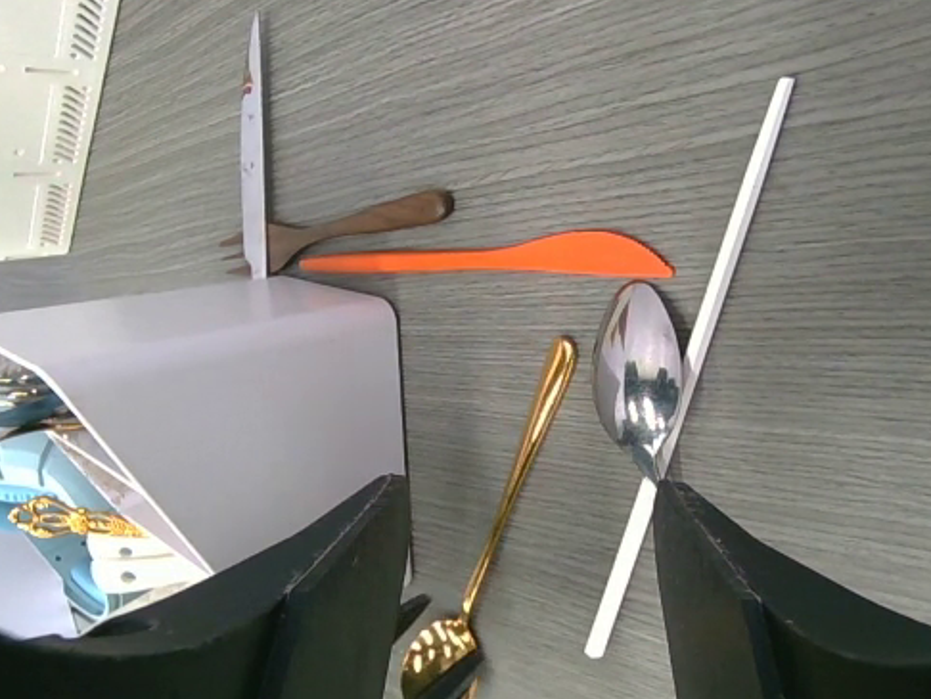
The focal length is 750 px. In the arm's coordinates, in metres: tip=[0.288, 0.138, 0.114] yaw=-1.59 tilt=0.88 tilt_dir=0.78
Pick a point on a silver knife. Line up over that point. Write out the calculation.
Silver knife: at (255, 142)
Going straight down, the gripper lands at: (752, 385)
Gap right in the image ≈ -0.244 m
Gap up in the image ≈ 0.070 m
Image right, in the arm's axes = (cos(yaw), sin(yaw)) = (cos(-1.59), sin(-1.59)) = (-0.019, -1.000)
Image up, in the arm's axes = (-sin(yaw), cos(yaw)) = (1.000, -0.019)
Move = gap right × image right + gap up × image up = -0.244 × (-0.019, -1.000) + 0.070 × (1.000, -0.019) = (0.075, 0.243) m
Goal = tip + move = (0.288, 0.138) + (0.075, 0.243) = (0.363, 0.381) m
Distance to move = √(0.075² + 0.243²) = 0.254 m
Lined up to begin with (within 0.02 m)? 0.254 ≥ 0.02, so no
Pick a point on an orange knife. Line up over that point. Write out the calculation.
Orange knife: at (500, 253)
Going straight down, the gripper lands at: (752, 385)
Gap right in the image ≈ -0.098 m
Gap up in the image ≈ 0.031 m
Image right, in the arm's axes = (cos(yaw), sin(yaw)) = (cos(-1.59), sin(-1.59)) = (-0.019, -1.000)
Image up, in the arm's axes = (-sin(yaw), cos(yaw)) = (1.000, -0.019)
Move = gap right × image right + gap up × image up = -0.098 × (-0.019, -1.000) + 0.031 × (1.000, -0.019) = (0.033, 0.097) m
Goal = tip + move = (0.288, 0.138) + (0.033, 0.097) = (0.321, 0.235) m
Distance to move = √(0.033² + 0.097²) = 0.102 m
Lined up to begin with (within 0.02 m)? 0.102 ≥ 0.02, so no
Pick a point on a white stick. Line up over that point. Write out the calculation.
White stick: at (719, 267)
Going straight down, the gripper lands at: (752, 385)
Gap right in the image ≈ -0.012 m
Gap up in the image ≈ 0.034 m
Image right, in the arm's axes = (cos(yaw), sin(yaw)) = (cos(-1.59), sin(-1.59)) = (-0.019, -1.000)
Image up, in the arm's axes = (-sin(yaw), cos(yaw)) = (1.000, -0.019)
Move = gap right × image right + gap up × image up = -0.012 × (-0.019, -1.000) + 0.034 × (1.000, -0.019) = (0.034, 0.011) m
Goal = tip + move = (0.288, 0.138) + (0.034, 0.011) = (0.322, 0.149) m
Distance to move = √(0.034² + 0.011²) = 0.036 m
Lined up to begin with (within 0.02 m)? 0.036 ≥ 0.02, so no
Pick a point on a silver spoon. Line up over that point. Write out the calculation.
Silver spoon: at (638, 372)
Going straight down, the gripper lands at: (752, 385)
Gap right in the image ≈ -0.033 m
Gap up in the image ≈ -0.001 m
Image right, in the arm's axes = (cos(yaw), sin(yaw)) = (cos(-1.59), sin(-1.59)) = (-0.019, -1.000)
Image up, in the arm's axes = (-sin(yaw), cos(yaw)) = (1.000, -0.019)
Move = gap right × image right + gap up × image up = -0.033 × (-0.019, -1.000) + (-0.001) × (1.000, -0.019) = (0.000, 0.033) m
Goal = tip + move = (0.288, 0.138) + (0.000, 0.033) = (0.288, 0.171) m
Distance to move = √(0.000² + 0.033²) = 0.033 m
Lined up to begin with (within 0.02 m)? 0.033 ≥ 0.02, so no
